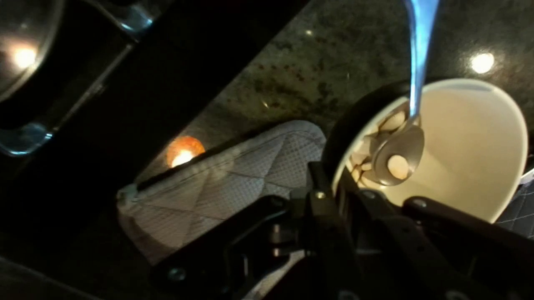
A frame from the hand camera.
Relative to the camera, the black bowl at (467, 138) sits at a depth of 18 centimetres.
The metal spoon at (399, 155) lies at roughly 18 centimetres from the camera.
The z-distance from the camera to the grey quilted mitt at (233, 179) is 27 centimetres.
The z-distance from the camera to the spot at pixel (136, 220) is 27 centimetres.
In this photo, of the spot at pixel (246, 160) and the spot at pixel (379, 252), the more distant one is the spot at pixel (246, 160).
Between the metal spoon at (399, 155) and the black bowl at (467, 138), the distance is 4 centimetres.
